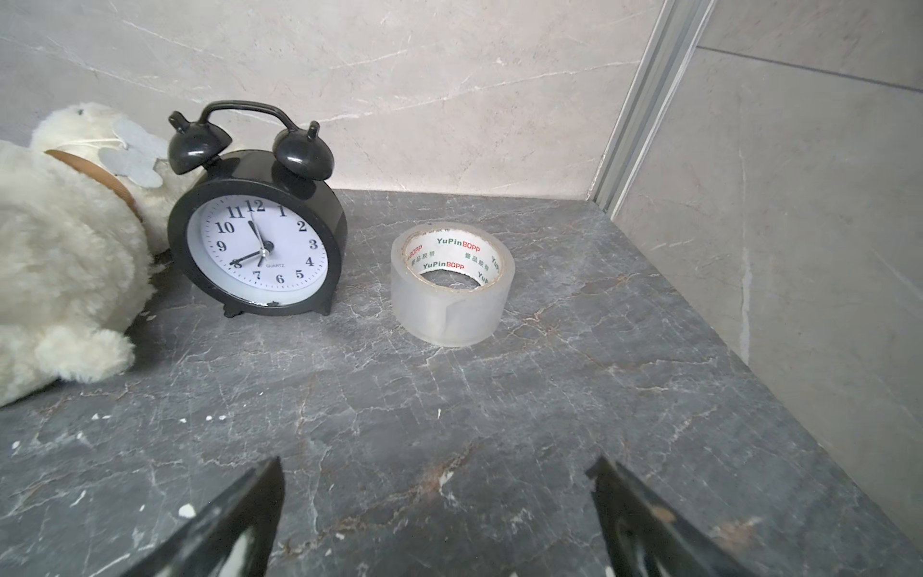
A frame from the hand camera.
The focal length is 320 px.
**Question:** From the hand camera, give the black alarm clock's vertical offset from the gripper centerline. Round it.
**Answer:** 3 cm up

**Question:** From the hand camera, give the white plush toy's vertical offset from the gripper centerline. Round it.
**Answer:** 3 cm up

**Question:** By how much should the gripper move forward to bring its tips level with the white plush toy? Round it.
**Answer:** around 10 cm

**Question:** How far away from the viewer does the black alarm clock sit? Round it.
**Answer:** around 21 cm

